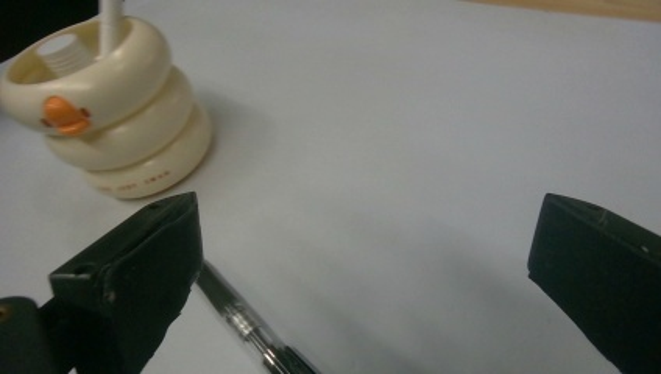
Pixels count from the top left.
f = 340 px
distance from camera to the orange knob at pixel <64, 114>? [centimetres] 18.5 cm
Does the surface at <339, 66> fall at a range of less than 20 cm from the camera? no
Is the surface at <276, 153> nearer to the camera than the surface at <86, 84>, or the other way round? the surface at <86, 84>
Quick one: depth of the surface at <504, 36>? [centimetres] 30.7 cm
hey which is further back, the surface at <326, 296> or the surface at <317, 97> the surface at <317, 97>
